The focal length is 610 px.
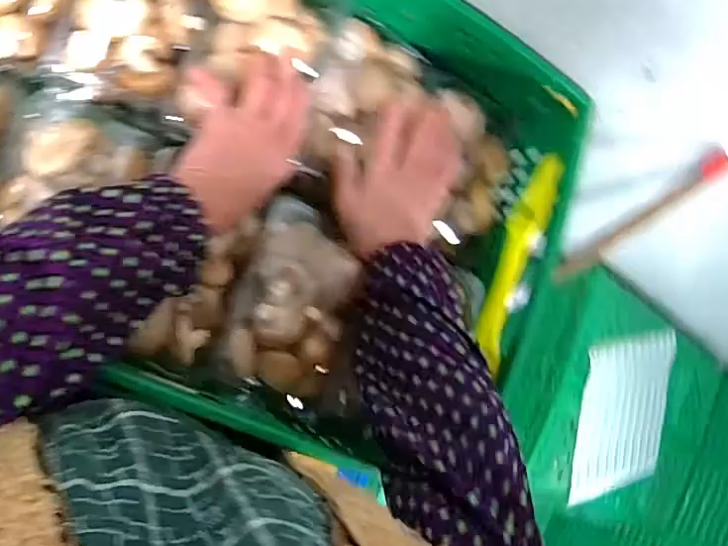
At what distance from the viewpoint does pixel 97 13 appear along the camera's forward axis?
1.414 ft

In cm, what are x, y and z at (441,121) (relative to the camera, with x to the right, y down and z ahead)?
(7.8, -13.8, 56.1)

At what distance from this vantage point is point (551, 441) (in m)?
0.97

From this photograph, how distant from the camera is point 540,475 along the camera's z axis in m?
0.96

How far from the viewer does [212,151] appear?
0.42m

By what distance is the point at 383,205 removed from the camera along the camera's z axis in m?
0.53

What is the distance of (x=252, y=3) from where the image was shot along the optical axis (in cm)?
48.0

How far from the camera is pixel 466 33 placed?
541mm

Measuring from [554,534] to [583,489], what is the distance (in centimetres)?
25.8

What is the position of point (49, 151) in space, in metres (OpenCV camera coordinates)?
(-0.242, -0.096, 0.421)

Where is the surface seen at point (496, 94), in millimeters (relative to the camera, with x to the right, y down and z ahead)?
(144, -175, 596)

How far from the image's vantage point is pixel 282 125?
0.46m

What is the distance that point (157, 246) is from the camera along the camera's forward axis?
0.37 metres
